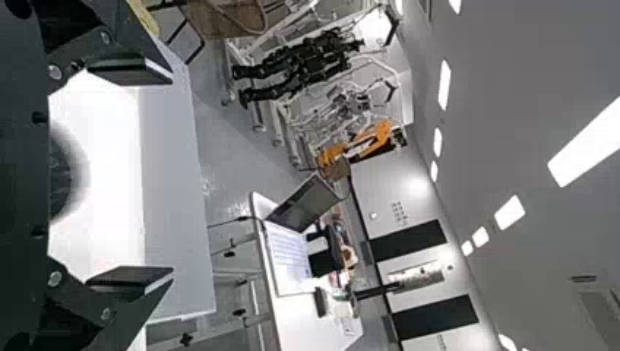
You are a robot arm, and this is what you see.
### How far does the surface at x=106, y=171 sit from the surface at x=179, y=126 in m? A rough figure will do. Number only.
0.1

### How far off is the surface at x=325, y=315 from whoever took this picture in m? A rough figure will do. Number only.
1.3

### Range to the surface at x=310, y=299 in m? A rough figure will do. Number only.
1.2

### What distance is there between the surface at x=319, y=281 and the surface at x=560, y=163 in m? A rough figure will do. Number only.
2.7

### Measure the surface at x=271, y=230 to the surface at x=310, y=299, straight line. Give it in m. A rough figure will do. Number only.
0.4

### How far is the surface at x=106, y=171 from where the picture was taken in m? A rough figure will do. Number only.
0.4

